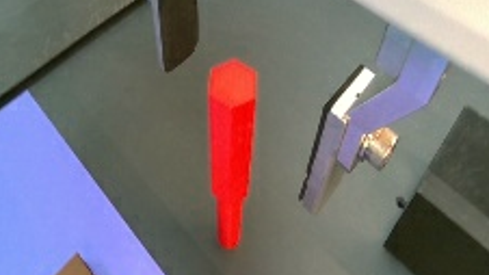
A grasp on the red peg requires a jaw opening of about 0.019 metres.
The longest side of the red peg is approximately 0.099 metres.
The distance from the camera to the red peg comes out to 0.139 metres.
